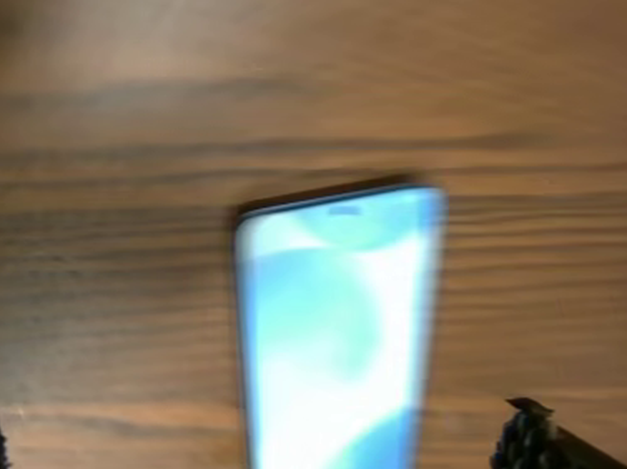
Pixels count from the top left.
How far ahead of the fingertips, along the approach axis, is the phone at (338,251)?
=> 95 mm
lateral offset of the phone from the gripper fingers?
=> Right by 35 mm
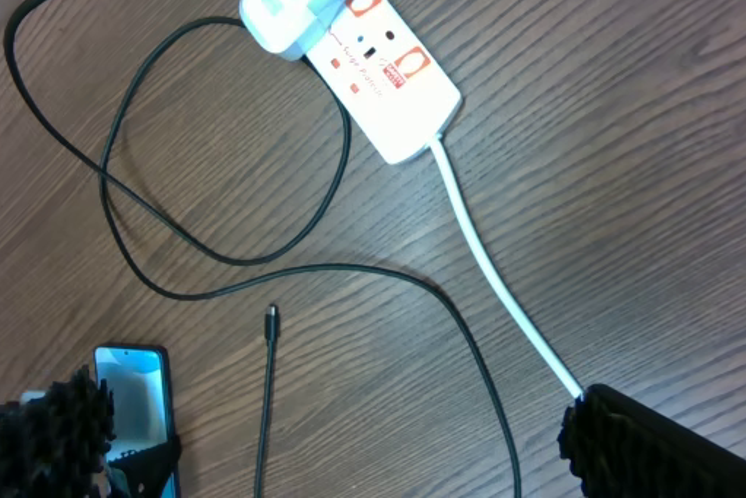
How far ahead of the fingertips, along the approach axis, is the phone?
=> 257 mm
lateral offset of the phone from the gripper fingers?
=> Left by 194 mm
